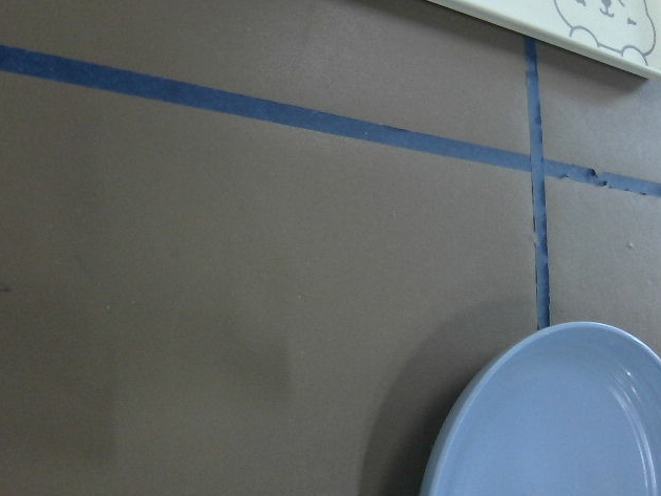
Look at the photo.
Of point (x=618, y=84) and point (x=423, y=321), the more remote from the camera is point (x=618, y=84).
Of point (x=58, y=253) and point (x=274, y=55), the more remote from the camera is point (x=274, y=55).
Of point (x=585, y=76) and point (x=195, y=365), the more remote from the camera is point (x=585, y=76).
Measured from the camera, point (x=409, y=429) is 22.5 cm away.
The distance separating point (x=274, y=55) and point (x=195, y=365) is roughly 13.8 cm.
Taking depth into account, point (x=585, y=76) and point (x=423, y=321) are 20.1 cm apart.
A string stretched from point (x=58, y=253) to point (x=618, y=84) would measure 34.4 cm.
